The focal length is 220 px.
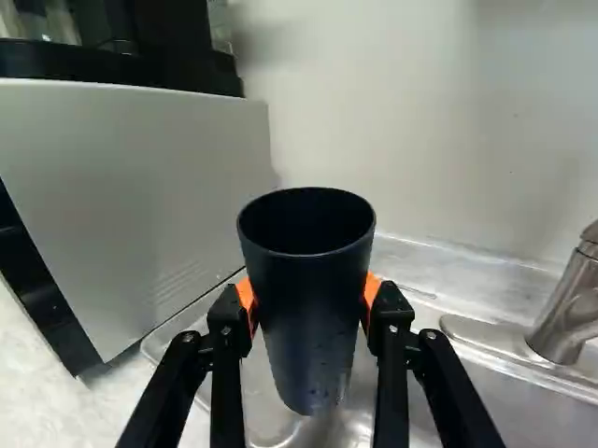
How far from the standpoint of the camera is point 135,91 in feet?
0.755

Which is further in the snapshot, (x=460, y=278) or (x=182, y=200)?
(x=460, y=278)

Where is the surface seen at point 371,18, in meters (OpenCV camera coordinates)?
(0.099, -0.332, 0.340)

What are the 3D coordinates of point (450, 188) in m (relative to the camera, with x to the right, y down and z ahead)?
(0.240, -0.073, 0.372)

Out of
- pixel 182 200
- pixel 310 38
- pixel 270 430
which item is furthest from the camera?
pixel 310 38

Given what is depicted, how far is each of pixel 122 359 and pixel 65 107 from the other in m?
0.305

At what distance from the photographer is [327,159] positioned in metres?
0.457

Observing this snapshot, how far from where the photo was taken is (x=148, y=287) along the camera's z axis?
0.945 ft

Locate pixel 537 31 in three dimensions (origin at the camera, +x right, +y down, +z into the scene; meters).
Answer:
(0.290, -0.253, 0.262)

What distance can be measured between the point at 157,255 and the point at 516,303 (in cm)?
55.0

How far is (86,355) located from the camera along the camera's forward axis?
0.243 meters

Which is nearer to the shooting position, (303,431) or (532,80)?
(303,431)

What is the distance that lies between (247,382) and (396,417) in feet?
0.799

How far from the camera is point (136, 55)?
0.246 meters

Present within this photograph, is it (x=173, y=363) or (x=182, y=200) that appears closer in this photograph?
(x=173, y=363)

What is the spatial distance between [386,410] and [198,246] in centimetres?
32.6

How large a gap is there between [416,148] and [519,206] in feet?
0.590

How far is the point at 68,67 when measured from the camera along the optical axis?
19.9 cm

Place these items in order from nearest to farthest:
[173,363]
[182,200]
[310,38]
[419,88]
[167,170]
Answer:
[173,363], [167,170], [182,200], [419,88], [310,38]

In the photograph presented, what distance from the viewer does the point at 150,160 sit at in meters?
0.257

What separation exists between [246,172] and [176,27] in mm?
201

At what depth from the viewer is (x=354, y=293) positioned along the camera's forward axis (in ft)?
0.350

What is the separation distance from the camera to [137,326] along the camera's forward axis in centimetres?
28.6
